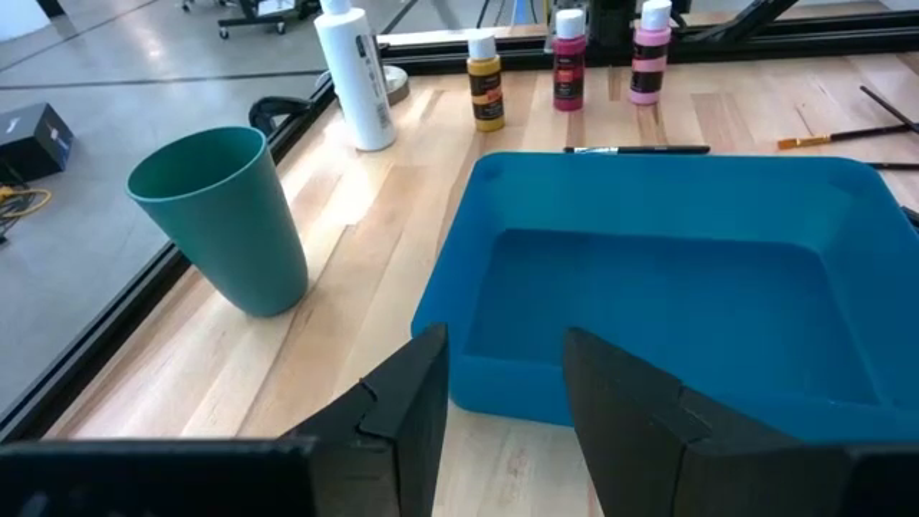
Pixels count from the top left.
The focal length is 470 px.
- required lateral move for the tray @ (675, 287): Right.
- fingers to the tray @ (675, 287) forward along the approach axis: 20.0 centimetres.
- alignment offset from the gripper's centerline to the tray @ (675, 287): Right: 13.6 centimetres and down: 7.1 centimetres.
